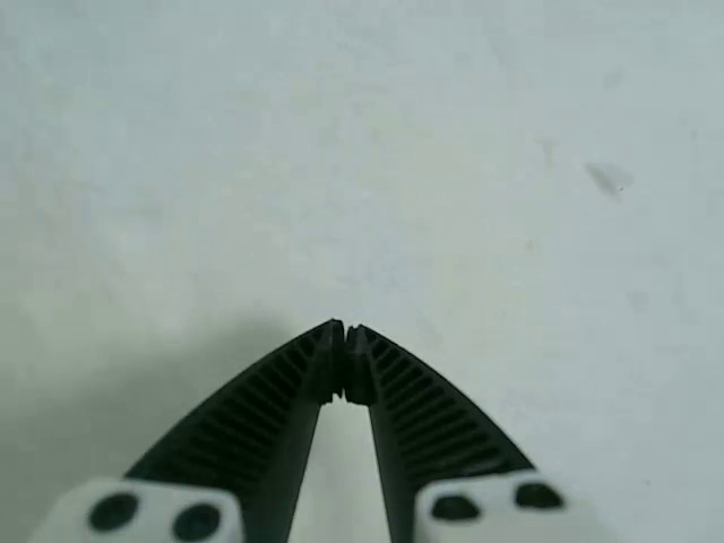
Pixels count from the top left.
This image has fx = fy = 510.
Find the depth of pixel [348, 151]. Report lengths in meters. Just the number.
0.152
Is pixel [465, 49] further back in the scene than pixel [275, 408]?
yes
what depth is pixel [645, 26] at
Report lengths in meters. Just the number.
0.177
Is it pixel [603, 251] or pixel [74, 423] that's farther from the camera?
pixel [603, 251]
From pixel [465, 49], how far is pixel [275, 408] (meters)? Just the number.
0.125
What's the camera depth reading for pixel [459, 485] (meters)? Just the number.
0.078
